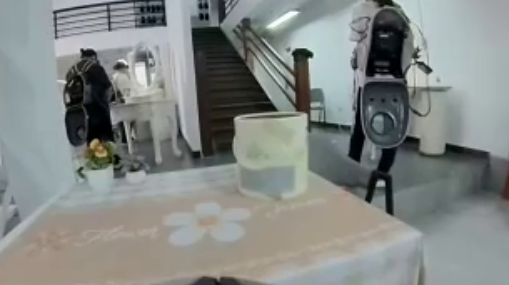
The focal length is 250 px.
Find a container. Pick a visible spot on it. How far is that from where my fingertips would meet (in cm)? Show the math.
Where the fingertips would meet: at (205, 272), depth: about 10.7 cm
Container: at (271, 152), depth: about 52.9 cm
Ahead = object depth - fingertip depth = 52.9 - 10.7 = 42.2 cm
Right of the fingertips: about 11.5 cm
Down from the fingertips: about -5.7 cm
Straight-line distance = sqrt(ahead^2 + right^2 + down^2) = sqrt(42.2^2 + 11.5^2 + (-5.7)^2) = 44.1 cm
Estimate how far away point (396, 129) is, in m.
1.44
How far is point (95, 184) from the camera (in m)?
0.71
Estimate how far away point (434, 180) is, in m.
1.71
